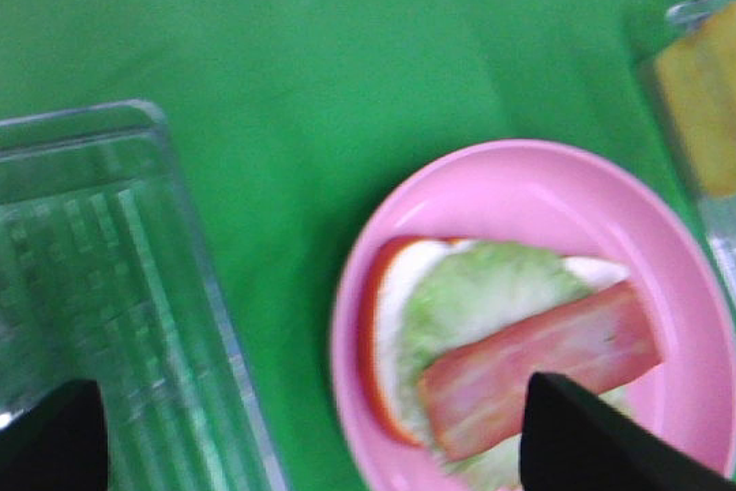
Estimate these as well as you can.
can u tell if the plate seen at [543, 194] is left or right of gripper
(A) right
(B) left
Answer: (A)
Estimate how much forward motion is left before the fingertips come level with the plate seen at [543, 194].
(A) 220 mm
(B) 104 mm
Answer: (A)
